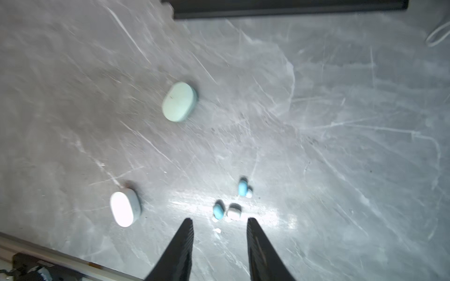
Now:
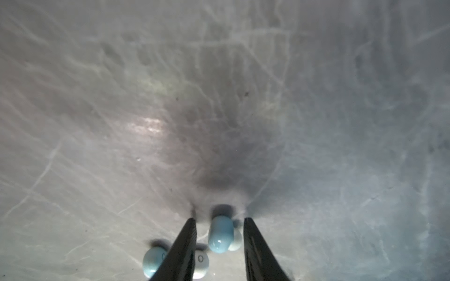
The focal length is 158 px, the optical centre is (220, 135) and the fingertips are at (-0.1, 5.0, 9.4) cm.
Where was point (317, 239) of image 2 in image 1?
[295, 201]
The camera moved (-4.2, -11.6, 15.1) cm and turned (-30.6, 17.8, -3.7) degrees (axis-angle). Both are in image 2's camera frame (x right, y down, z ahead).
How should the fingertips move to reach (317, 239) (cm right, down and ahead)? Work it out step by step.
Same point in image 1: (295, 201)
Lens distortion: small
With the camera's turn undone = (295, 201) rotated by (30.6, -17.8, 3.7) degrees = (236, 113)
Shift in y = 113 − 239 = -126 px
Pixels from centre = 113 − 135 = -22 px
Depth = (focal length × move down − pixels from centre × move ahead) ÷ shift = (158 × (-11.6) − (-22) × 15.1) ÷ (-126) = (-1832.8 − (-332.2)) ÷ (-126) = -1500.6 ÷ (-126) = 11.9 cm
Right of the camera ≈ 7.4 cm
Down from the camera ≈ 7.3 cm
From the fingertips = (right, down, depth) − fingertips = (7.4, 7.3, 11.9) − (-0.1, 5.0, 9.4) = (7.5, 2.3, 2.5) cm
Between the fingers? no
